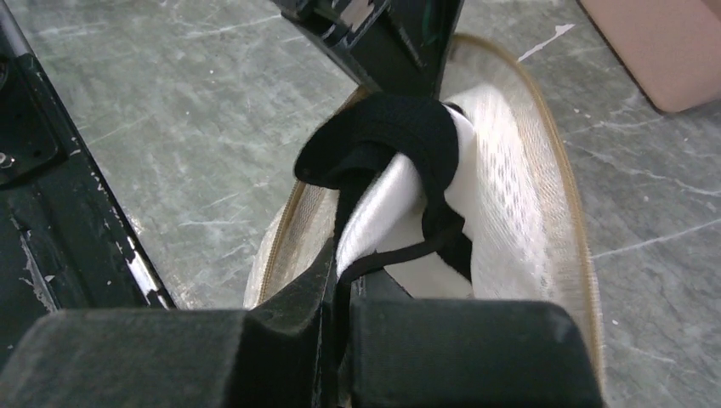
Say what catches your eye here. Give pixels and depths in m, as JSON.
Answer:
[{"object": "bra", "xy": [399, 144], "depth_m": 0.106}]

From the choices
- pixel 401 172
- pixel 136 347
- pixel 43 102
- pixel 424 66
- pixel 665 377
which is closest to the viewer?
pixel 136 347

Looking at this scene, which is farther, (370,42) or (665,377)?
(665,377)

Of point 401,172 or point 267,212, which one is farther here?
point 267,212

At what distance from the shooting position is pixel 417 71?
161 millimetres

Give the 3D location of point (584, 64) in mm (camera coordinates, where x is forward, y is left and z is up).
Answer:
(343, -204, 130)

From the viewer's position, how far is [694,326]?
0.27m

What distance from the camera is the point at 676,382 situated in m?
0.26

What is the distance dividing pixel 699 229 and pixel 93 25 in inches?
21.82

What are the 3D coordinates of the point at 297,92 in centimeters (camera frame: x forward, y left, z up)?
(32.1, 6.1, 9.6)

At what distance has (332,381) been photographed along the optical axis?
7.2 cm

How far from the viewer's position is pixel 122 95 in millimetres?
314

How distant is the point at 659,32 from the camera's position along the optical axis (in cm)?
29.4

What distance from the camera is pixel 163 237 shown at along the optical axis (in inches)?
10.88

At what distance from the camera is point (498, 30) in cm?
35.2

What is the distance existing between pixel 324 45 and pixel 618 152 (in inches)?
11.72

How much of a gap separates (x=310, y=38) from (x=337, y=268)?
0.08m
